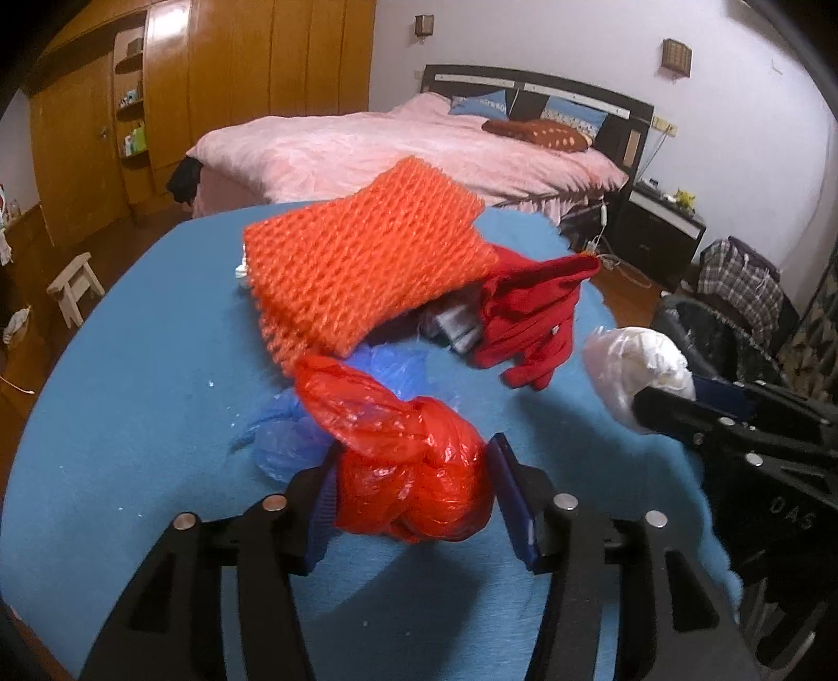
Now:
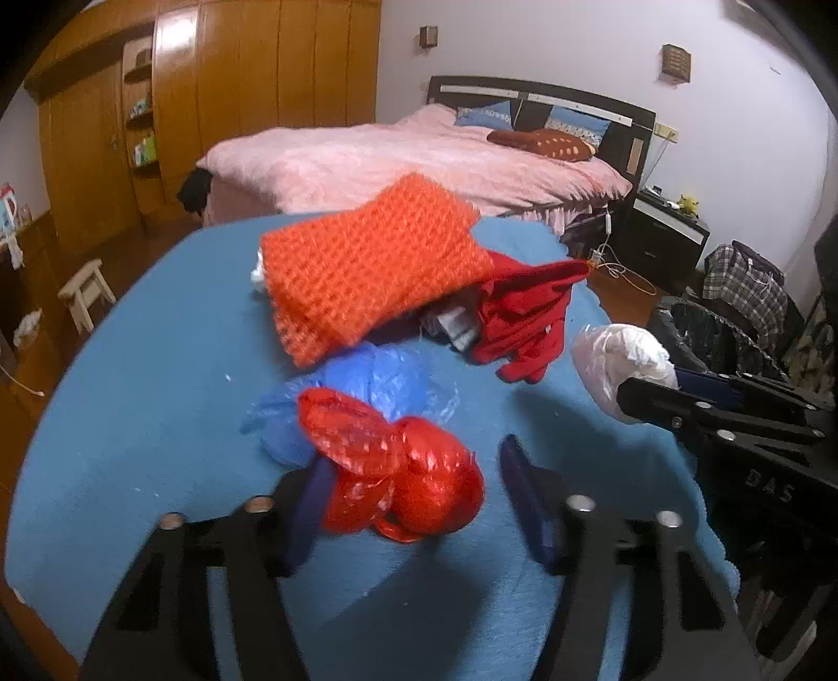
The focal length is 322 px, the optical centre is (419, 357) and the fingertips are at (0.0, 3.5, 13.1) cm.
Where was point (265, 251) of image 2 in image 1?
[248, 246]
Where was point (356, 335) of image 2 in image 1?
[349, 345]
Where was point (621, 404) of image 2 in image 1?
[638, 415]
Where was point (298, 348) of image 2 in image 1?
[287, 357]
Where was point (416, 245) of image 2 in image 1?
[414, 239]
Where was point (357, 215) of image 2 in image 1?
[350, 205]
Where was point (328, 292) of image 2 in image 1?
[317, 295]
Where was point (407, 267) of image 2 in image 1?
[405, 265]
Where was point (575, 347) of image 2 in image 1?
[586, 351]
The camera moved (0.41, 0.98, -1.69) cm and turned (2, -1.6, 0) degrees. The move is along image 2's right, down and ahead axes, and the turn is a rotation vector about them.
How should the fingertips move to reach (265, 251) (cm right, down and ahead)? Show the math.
In image 1: (248, 246)
Lens distortion: too large to triangulate
Depth ≈ 19.3 cm
Right of the camera ≈ -10.4 cm
Down from the camera ≈ -7.2 cm
From the fingertips = (right, down, depth) - fingertips = (-10.4, -7.2, 19.3) - (0.0, 3.5, 13.1) = (-10.4, -10.7, 6.2) cm
Would the fingertips close on that exact spot? no
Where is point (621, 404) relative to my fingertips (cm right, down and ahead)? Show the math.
In image 1: (638, 415)
Lens distortion: too large to triangulate
Depth ≈ 13.2 cm
Right of the camera ≈ 9.8 cm
Down from the camera ≈ 2.2 cm
From the fingertips = (right, down, depth) - fingertips = (9.8, 2.2, 13.2) - (0.0, 3.5, 13.1) = (9.8, -1.3, 0.1) cm
Would the fingertips close on that exact spot? no
